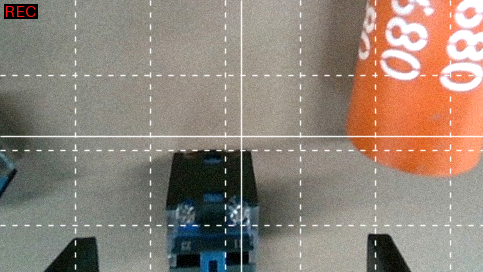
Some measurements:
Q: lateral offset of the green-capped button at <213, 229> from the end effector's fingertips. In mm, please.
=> 6 mm to the left
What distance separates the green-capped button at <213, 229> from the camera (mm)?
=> 147 mm
